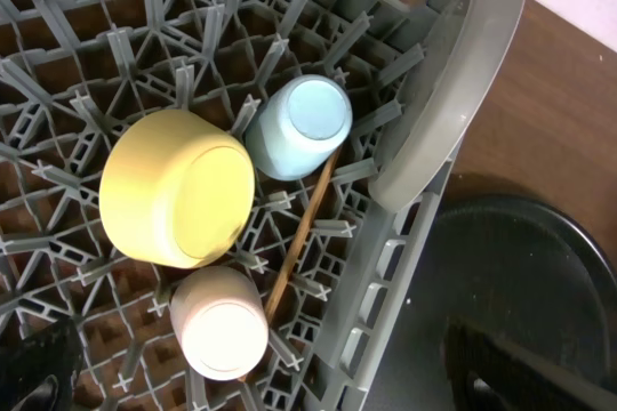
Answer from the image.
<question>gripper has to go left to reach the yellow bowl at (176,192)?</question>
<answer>yes</answer>
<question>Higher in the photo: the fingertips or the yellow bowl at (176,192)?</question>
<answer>the yellow bowl at (176,192)</answer>
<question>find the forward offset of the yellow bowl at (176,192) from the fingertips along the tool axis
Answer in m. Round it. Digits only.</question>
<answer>0.14</answer>
